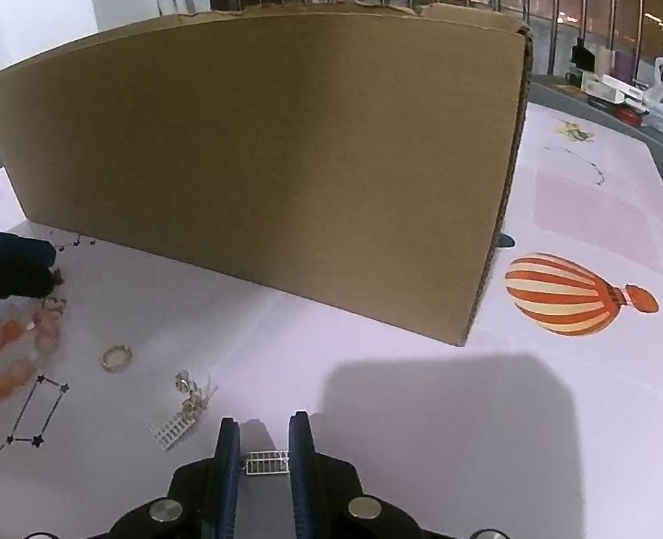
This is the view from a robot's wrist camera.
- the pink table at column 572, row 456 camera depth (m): 0.119
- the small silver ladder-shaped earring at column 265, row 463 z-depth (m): 0.119
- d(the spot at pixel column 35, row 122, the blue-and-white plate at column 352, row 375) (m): not in view
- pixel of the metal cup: not found
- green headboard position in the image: not in the image
